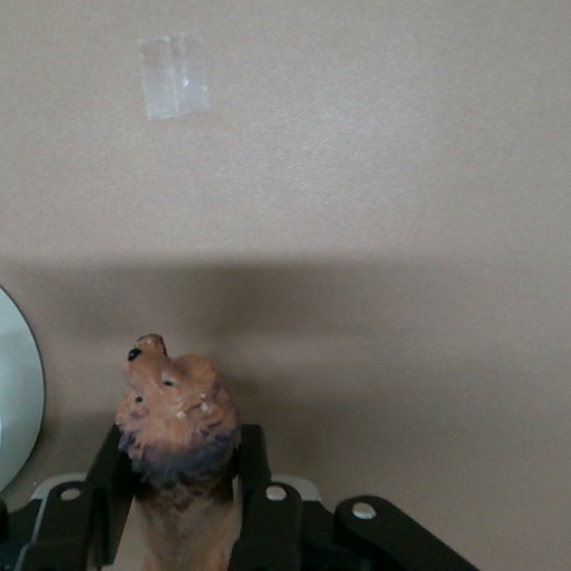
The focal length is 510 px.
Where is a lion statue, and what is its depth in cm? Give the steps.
Pixel: (175, 434)
Edge pixels: (123, 452), (235, 452)
Size in the image = 235 - 123 = 112 px
True size ≈ 3.1 cm
Depth = focal length × true size / size in the image = 510 × 3.1 / 112 = 14.1 cm
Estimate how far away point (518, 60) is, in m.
0.177
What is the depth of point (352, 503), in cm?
11.1
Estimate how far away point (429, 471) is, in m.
0.195
